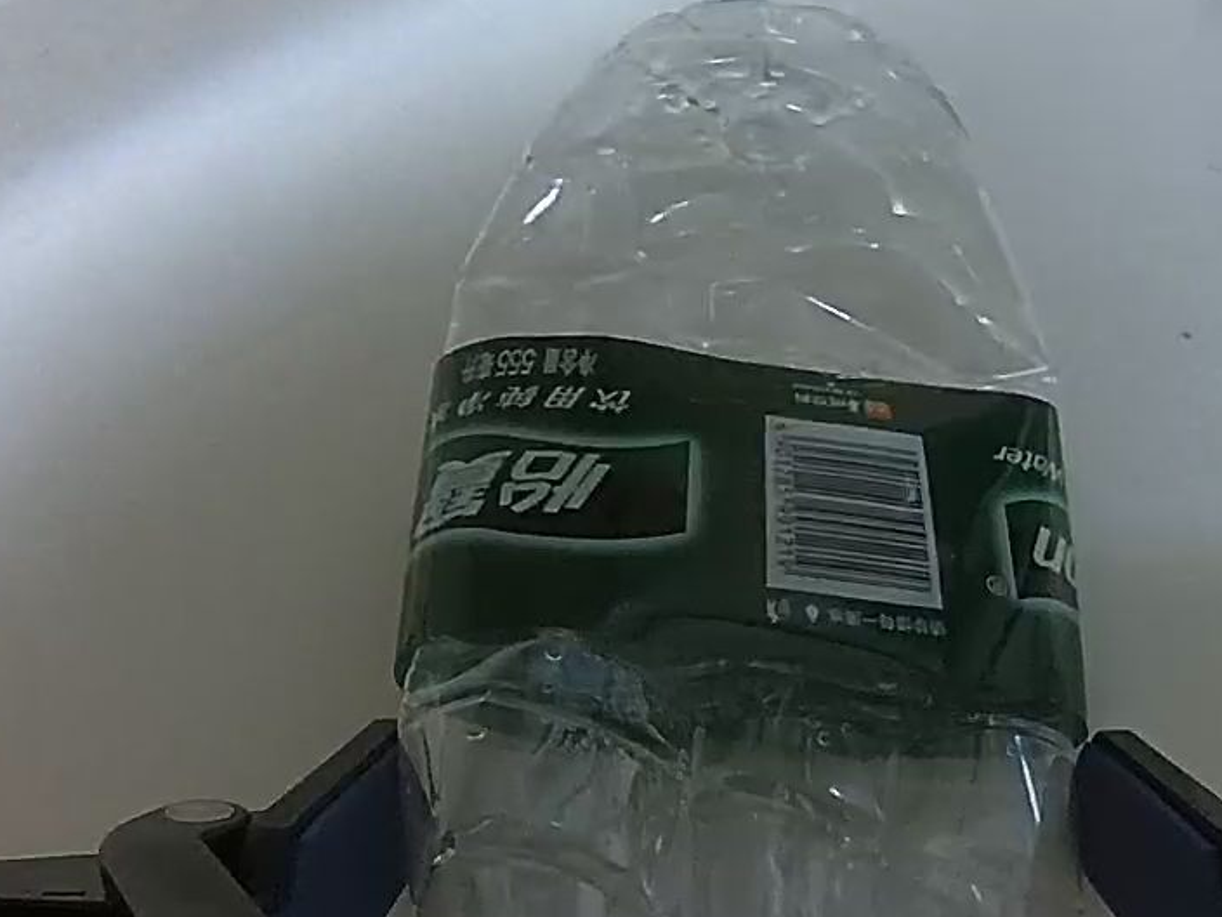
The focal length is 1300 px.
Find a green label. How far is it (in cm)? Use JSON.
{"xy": [606, 487], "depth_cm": 14.6}
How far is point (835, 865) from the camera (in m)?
0.125
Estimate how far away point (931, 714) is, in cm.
13.4
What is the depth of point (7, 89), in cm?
25.5
